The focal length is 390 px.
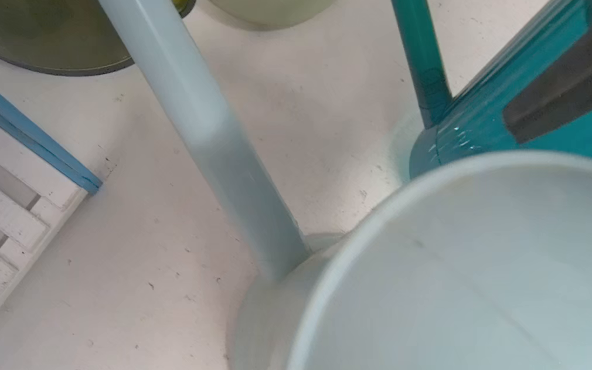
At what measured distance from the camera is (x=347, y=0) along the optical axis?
343 mm

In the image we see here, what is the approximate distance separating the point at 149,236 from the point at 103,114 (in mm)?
95

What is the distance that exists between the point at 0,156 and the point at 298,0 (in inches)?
9.73

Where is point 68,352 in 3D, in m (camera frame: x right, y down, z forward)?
(-0.153, 0.106, 0.242)

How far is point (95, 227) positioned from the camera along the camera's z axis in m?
0.263

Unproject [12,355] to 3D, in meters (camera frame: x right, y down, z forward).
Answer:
(-0.189, 0.106, 0.236)

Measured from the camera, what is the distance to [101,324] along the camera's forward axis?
0.249 meters

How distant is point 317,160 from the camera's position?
1.005ft

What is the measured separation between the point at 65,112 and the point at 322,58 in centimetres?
20.4

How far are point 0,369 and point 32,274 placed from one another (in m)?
0.060

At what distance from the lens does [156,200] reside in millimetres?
277

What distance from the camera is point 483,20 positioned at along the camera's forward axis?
14.13 inches

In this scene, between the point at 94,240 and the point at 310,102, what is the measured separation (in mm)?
189

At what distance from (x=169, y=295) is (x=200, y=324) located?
0.029 meters

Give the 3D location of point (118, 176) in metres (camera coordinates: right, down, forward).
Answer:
(-0.130, -0.005, 0.276)

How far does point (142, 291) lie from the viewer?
25.9 centimetres

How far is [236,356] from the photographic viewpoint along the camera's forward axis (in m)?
0.261

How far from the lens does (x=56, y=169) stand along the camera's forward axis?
253 millimetres
